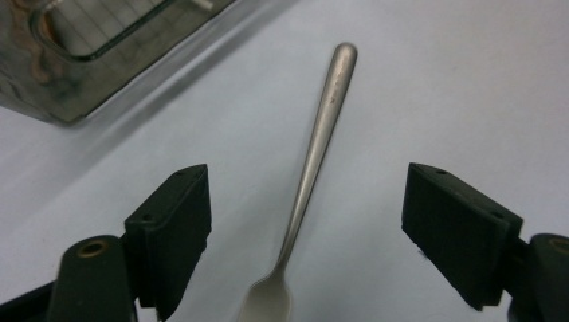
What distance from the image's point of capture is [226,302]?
0.140 metres

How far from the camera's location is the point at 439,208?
0.270 ft

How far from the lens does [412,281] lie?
147 millimetres

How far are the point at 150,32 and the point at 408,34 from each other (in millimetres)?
139

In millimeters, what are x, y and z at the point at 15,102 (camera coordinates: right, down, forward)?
(-107, -23, 115)

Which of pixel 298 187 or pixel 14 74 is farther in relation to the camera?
pixel 298 187

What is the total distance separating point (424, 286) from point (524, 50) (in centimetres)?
14.9

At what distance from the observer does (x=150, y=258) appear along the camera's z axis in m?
0.061

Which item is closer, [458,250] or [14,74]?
[458,250]

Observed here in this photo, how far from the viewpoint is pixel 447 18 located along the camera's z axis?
6.74 inches

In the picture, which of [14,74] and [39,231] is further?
[39,231]

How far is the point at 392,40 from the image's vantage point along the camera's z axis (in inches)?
6.58

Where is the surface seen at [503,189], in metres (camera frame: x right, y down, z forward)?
(0.119, 0.015, 0.157)

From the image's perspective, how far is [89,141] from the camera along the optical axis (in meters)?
0.149

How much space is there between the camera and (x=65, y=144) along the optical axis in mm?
148

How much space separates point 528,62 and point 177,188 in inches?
8.09

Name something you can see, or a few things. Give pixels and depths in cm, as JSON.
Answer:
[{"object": "metal fork", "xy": [316, 154], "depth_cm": 15.4}]

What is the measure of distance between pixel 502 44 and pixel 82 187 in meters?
0.246
